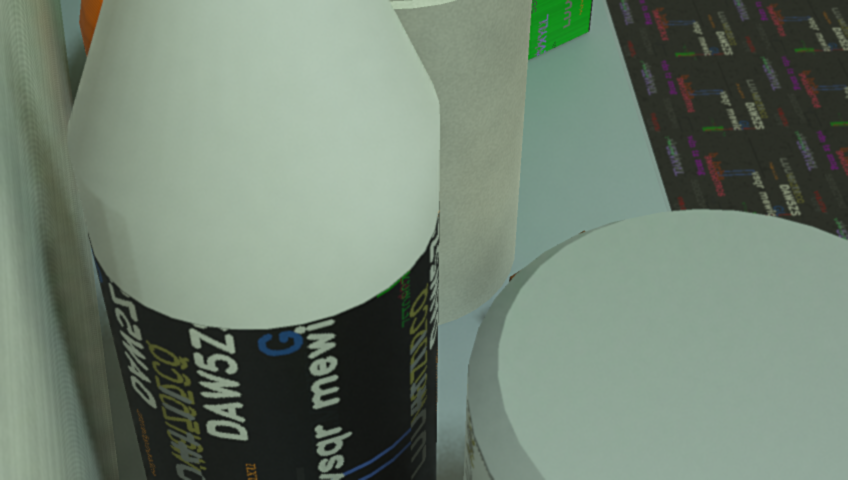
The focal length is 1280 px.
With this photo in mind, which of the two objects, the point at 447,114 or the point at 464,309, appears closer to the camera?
the point at 447,114

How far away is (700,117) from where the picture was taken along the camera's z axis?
6.250 feet

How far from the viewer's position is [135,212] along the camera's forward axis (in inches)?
6.82

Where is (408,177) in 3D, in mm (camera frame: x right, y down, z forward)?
(-2, -9, 180)

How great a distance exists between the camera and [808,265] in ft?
0.612

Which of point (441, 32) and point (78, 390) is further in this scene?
point (441, 32)

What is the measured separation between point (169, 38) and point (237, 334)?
45 millimetres

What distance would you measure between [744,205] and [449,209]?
1520 millimetres

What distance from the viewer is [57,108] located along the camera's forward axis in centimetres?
31.9

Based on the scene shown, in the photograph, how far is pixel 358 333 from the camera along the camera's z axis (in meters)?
0.190

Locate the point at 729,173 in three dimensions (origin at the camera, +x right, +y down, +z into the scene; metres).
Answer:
(0.433, -0.094, 1.809)

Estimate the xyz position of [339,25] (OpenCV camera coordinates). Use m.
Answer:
(-0.011, -0.028, 0.167)

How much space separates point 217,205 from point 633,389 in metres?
0.060

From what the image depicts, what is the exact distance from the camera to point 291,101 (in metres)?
0.166

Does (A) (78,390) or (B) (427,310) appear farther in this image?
(A) (78,390)

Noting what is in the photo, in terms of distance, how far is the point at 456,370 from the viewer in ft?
1.041

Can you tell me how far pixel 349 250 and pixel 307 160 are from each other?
16mm

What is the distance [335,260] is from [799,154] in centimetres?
175.7

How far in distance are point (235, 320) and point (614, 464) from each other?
58 millimetres

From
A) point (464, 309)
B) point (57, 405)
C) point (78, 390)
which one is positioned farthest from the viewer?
point (464, 309)

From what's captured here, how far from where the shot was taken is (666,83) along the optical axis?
1968mm

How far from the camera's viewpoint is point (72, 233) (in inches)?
11.40

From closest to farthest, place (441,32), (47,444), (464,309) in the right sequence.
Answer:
(47,444) < (441,32) < (464,309)
